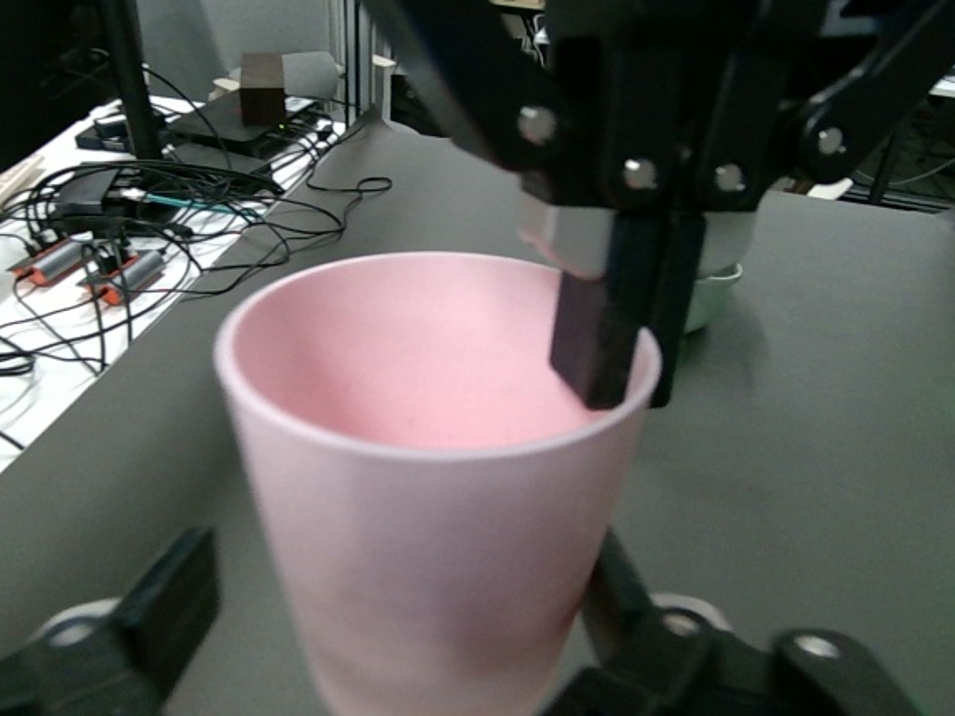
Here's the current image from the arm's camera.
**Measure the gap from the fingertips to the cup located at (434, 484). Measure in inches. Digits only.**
3.2

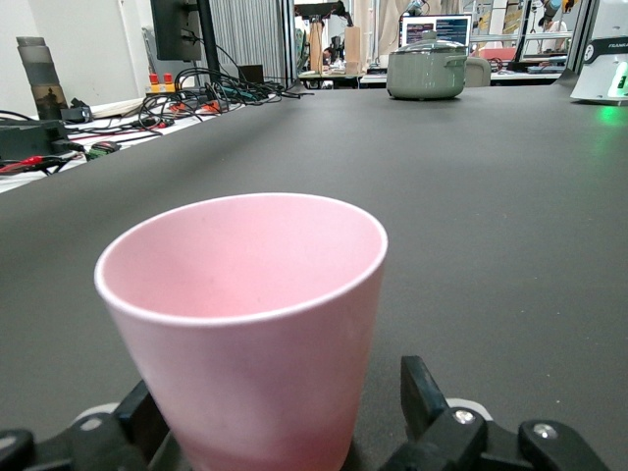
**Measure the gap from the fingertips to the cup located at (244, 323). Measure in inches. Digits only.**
4.1

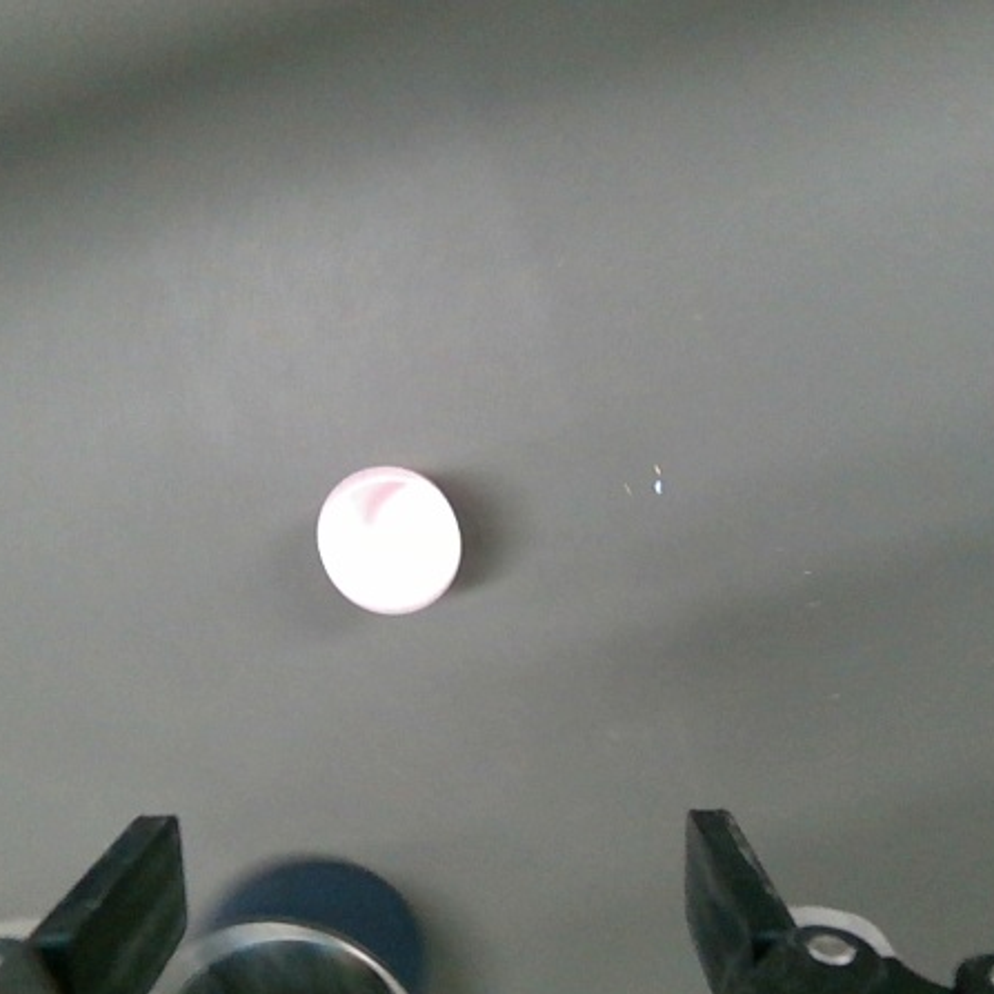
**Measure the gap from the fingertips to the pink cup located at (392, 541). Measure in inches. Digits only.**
13.7

